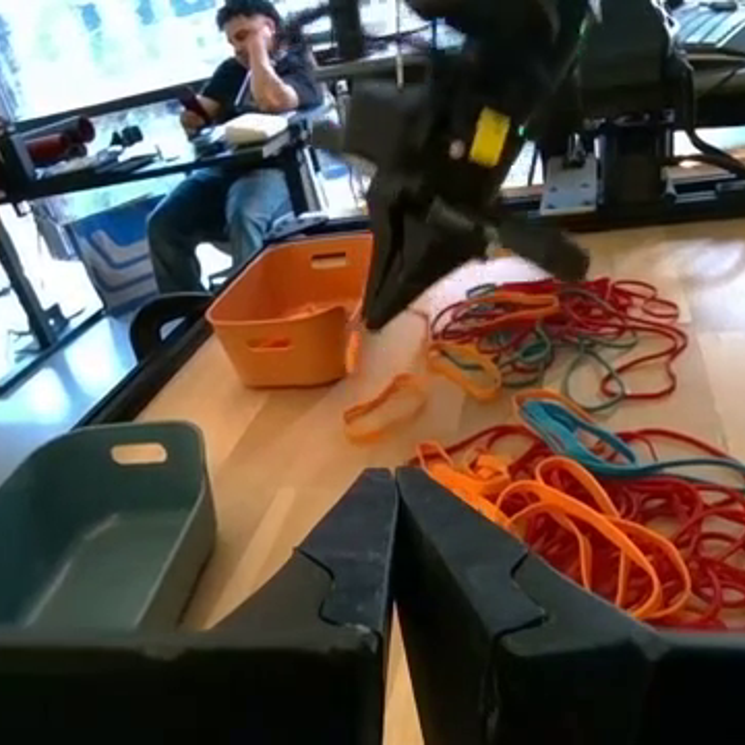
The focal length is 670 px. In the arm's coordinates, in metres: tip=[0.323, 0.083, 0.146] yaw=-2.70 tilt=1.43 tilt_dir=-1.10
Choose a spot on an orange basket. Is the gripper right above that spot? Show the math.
Orange basket: at (284, 350)
Spot straight below the gripper: below the image
Offset right in the image ≈ -0.075 m
Offset up in the image ≈ 0.330 m
Image right, in the arm's axes = (cos(yaw), sin(yaw)) = (cos(-2.70), sin(-2.70)) = (-0.904, -0.427)
Image up, in the arm's axes = (-sin(yaw), cos(yaw)) = (0.427, -0.904)
Move = offset right × image right + offset up × image up = -0.075 × (-0.904, -0.427) + 0.330 × (0.427, -0.904) = (0.209, -0.266) m
Target = tip + move = (0.323, 0.083) + (0.209, -0.266) = (0.532, -0.183) m
Distance to move = √(0.209² + (-0.266)²) = 0.338 m
Lined up (within 0.02 m)? 0.338 ≥ 0.02, so no
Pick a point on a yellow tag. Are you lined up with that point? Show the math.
Yellow tag: at (491, 123)
Spot straight below the gripper: below the image
Offset right in the image ≈ 0.071 m
Offset up in the image ≈ 0.274 m
Image right, in the arm's axes = (cos(yaw), sin(yaw)) = (cos(-2.70), sin(-2.70)) = (-0.904, -0.427)
Image up, in the arm's axes = (-sin(yaw), cos(yaw)) = (0.427, -0.904)
Move = offset right × image right + offset up × image up = 0.071 × (-0.904, -0.427) + 0.274 × (0.427, -0.904) = (0.053, -0.278) m
Target = tip + move = (0.323, 0.083) + (0.053, -0.278) = (0.376, -0.195) m
Distance to move = √(0.053² + (-0.278)²) = 0.283 m
Lined up (within 0.02 m)? 0.283 ≥ 0.02, so no
